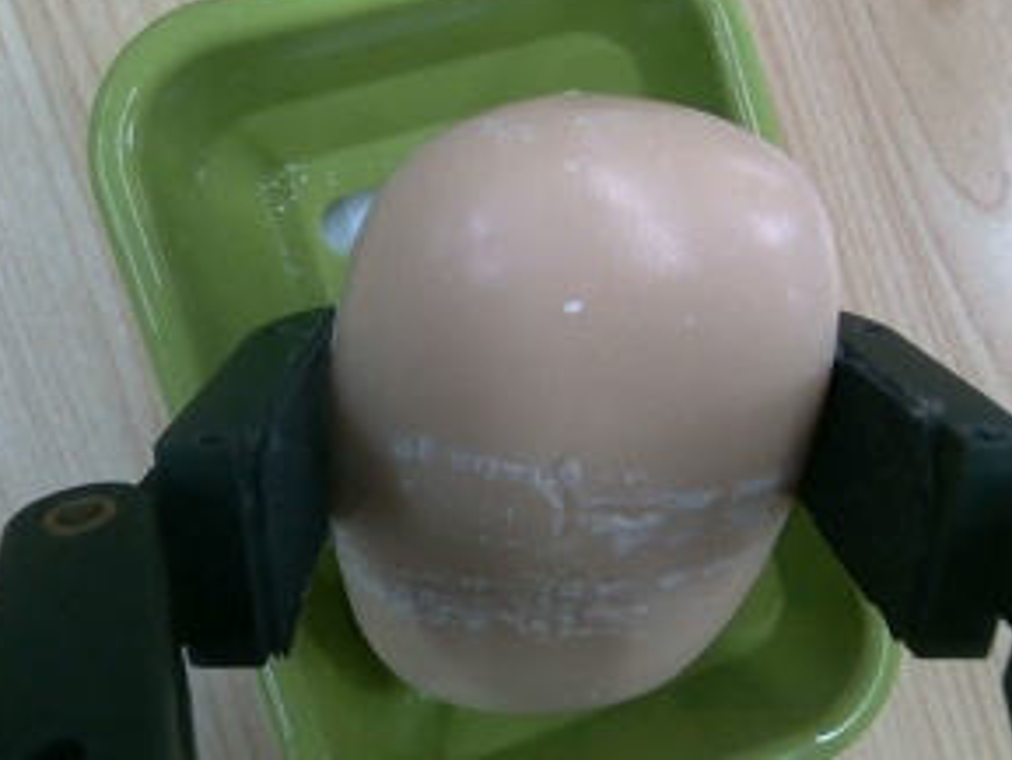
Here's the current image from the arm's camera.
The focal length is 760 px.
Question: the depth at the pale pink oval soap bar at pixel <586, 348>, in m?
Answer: Its depth is about 0.075 meters.

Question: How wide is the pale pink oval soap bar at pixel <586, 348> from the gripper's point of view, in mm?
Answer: It's about 53 millimeters across.

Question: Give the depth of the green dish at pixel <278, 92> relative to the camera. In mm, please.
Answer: About 113 millimeters from the camera.

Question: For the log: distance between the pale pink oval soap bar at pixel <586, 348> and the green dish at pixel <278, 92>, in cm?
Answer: They're about 6.8 centimeters apart.

